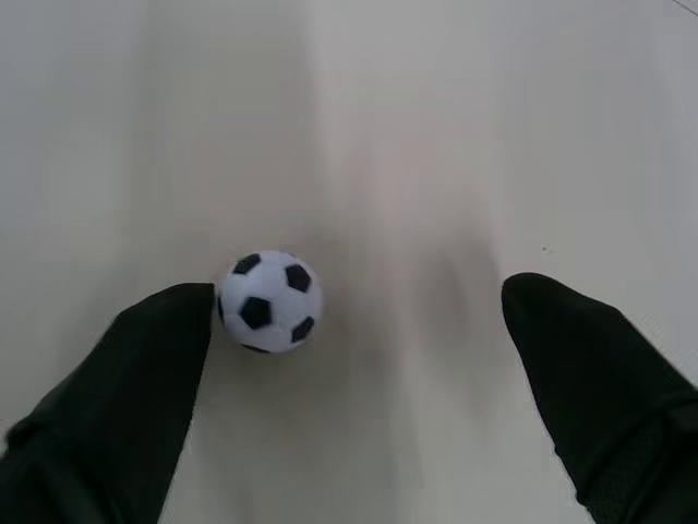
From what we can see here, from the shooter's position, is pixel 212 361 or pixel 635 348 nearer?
pixel 635 348

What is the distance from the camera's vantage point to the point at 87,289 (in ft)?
0.326

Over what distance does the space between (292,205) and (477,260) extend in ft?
0.174

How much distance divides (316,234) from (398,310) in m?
0.030

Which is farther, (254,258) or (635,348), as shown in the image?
(254,258)

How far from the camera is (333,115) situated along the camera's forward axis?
5.05 inches

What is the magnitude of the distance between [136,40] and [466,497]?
0.493 ft

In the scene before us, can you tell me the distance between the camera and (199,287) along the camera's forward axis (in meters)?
0.089

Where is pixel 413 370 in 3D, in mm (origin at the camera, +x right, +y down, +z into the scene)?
(18, 27, 108)

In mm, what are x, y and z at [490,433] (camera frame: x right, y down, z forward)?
(36, 42, 104)

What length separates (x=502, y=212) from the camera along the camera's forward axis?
12.6cm

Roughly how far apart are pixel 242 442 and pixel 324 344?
0.029 m

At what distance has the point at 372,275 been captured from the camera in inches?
4.50

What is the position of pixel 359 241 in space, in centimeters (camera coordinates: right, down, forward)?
(0.4, -0.5, 11.7)

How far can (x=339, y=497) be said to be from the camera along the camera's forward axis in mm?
95

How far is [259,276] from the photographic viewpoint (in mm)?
89

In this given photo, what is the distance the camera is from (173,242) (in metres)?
0.107

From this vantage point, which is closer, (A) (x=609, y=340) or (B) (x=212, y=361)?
(A) (x=609, y=340)

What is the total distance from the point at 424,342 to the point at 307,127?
0.227 ft

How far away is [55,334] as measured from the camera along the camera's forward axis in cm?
9.5
